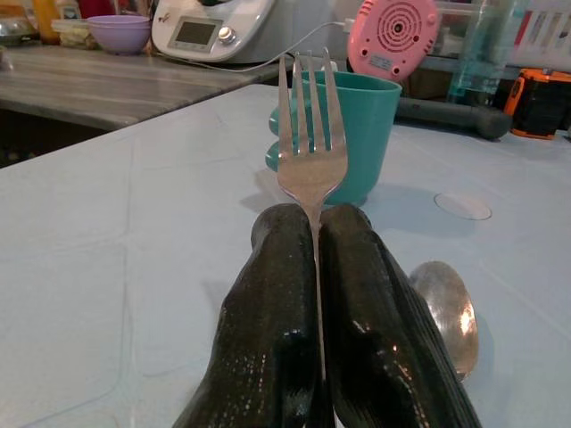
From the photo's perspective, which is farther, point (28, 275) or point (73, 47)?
point (73, 47)

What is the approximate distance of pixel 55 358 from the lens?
0.150 meters

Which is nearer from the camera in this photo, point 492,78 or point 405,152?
point 405,152

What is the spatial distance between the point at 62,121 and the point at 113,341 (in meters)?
0.415

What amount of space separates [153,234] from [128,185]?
8.1cm

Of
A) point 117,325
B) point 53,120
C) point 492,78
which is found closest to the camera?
point 117,325

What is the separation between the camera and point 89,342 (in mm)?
158

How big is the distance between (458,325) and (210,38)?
2.540 feet

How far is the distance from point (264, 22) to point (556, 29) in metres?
0.518

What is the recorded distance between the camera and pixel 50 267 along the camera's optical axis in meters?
0.197

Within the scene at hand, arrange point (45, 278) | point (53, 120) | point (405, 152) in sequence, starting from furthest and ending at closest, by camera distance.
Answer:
point (53, 120)
point (405, 152)
point (45, 278)

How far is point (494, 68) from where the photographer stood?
1.771 ft

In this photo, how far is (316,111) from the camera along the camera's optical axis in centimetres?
13.8

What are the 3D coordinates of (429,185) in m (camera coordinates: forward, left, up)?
(0.333, -0.134, 0.020)

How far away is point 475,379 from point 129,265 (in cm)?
18.3

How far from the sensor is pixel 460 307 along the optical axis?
167mm

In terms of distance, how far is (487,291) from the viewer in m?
0.207

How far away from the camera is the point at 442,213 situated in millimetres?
288

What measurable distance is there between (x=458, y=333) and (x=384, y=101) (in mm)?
150

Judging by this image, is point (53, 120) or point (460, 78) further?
point (460, 78)

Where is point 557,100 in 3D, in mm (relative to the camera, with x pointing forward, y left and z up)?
(471, -357, 140)

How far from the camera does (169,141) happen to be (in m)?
0.387

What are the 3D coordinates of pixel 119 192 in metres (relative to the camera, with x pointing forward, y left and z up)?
(0.280, 0.128, 0.012)
